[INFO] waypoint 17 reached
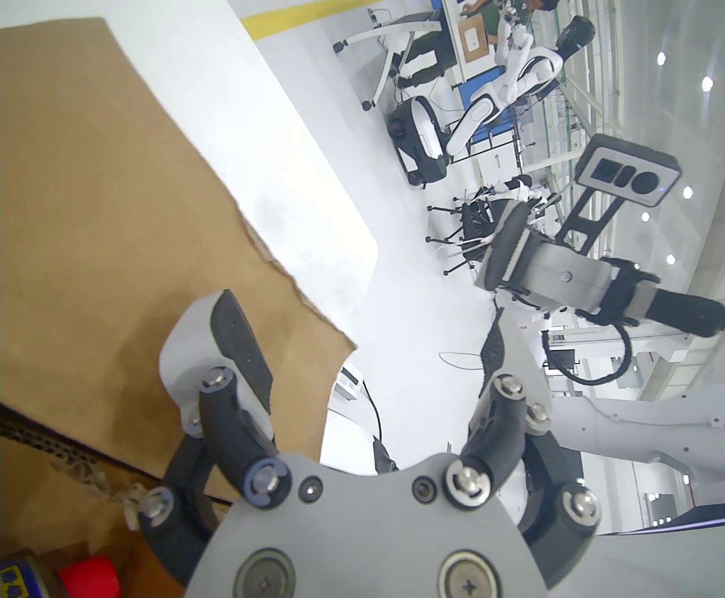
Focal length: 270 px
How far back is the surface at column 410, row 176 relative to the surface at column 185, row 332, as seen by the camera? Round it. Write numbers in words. two hundred forty-two centimetres
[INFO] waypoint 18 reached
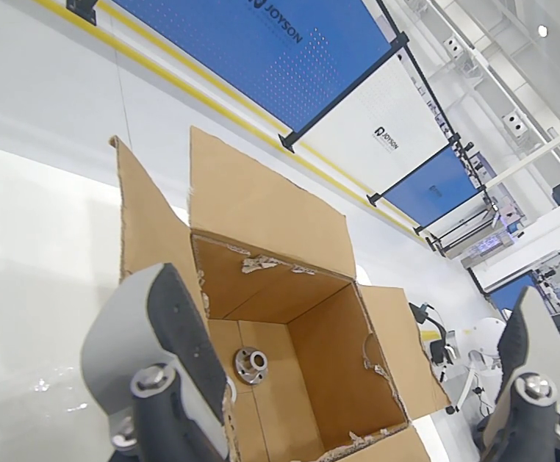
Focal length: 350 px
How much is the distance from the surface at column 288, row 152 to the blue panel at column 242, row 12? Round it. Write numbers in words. one hundred two centimetres
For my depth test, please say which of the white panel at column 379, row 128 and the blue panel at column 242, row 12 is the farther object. the white panel
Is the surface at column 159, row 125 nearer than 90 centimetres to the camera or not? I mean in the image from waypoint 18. no
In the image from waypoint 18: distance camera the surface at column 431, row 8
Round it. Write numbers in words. five hundred seventy-three centimetres
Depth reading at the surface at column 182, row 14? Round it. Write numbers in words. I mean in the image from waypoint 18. two hundred eight centimetres
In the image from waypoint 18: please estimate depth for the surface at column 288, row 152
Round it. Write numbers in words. two hundred ninety-one centimetres
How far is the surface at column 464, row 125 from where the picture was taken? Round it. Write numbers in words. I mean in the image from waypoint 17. two hundred twenty-one centimetres
